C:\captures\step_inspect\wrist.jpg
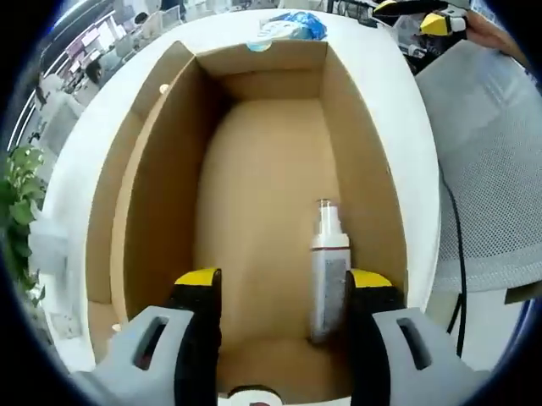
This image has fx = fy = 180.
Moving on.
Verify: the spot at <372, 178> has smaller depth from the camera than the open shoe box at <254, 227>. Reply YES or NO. YES.
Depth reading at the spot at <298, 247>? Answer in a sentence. The spot at <298, 247> sits about 15.2 centimetres away.
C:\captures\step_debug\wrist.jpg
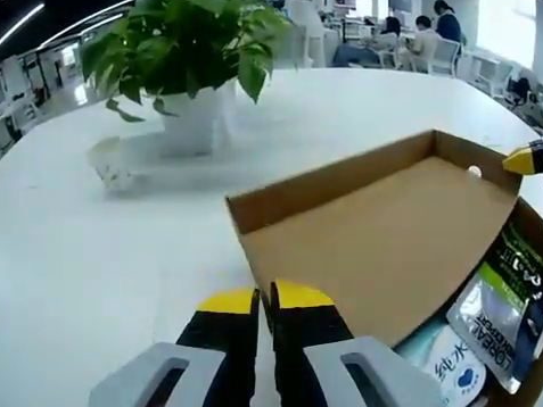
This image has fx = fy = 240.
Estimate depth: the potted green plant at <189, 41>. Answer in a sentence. That's 25.6 centimetres.
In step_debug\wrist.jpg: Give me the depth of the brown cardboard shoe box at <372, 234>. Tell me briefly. Close to 19.2 centimetres.
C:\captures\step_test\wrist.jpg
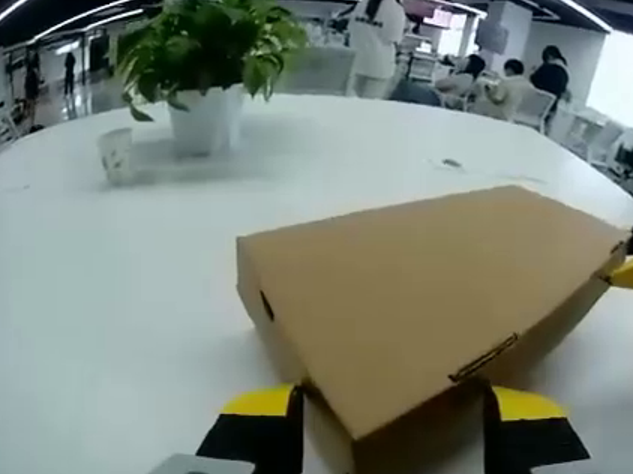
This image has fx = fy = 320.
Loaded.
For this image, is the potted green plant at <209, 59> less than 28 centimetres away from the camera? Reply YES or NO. NO.
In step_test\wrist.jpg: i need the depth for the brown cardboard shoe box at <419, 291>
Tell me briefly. 14.2 centimetres, roughly.
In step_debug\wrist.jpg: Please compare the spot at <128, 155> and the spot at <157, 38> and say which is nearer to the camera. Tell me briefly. The spot at <157, 38>.
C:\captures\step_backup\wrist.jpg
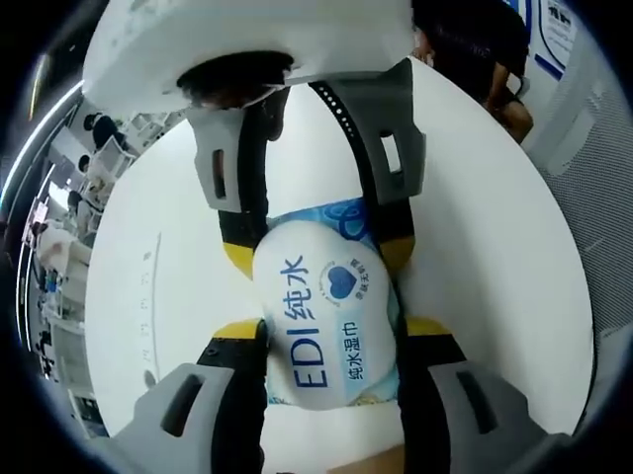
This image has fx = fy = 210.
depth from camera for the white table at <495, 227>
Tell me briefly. Maybe 15.3 centimetres.
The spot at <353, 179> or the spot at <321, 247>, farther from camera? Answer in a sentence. The spot at <353, 179> is further.
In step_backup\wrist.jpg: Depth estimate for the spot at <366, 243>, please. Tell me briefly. Depth: 10.9 centimetres.
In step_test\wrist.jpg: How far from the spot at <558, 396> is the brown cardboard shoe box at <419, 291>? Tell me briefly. Roughly 19.4 centimetres in a straight line.
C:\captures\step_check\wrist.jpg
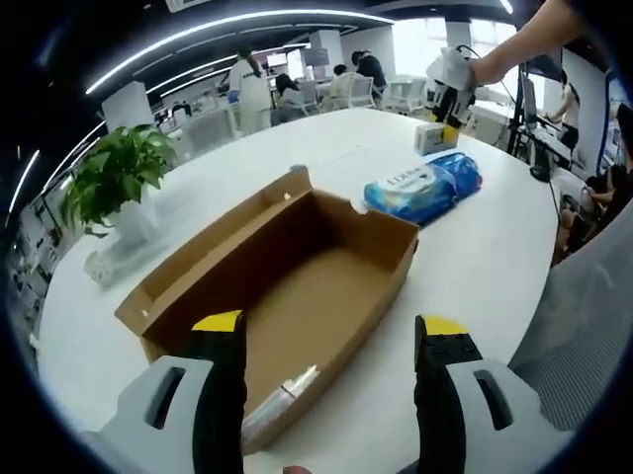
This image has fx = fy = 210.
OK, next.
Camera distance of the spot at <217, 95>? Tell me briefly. 452.2 centimetres, roughly.
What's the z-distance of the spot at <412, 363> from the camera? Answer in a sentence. Its depth is about 17.5 centimetres.
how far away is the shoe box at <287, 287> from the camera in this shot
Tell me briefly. Looks like 27.0 centimetres.
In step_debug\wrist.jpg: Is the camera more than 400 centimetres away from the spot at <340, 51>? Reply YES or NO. NO.
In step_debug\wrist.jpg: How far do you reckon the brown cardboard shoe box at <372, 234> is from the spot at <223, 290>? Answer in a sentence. They're about 15.5 centimetres apart.
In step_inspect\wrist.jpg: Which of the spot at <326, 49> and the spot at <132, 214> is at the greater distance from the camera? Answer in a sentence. That's the spot at <326, 49>.
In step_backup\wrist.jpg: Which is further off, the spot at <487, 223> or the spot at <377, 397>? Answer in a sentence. That would be the spot at <487, 223>.
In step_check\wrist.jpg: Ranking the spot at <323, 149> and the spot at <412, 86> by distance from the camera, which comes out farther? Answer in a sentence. The spot at <412, 86> is further away.
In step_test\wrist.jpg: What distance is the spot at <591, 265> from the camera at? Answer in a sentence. It's 15.3 centimetres away.
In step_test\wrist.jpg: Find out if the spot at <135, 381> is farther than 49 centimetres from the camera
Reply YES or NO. NO.
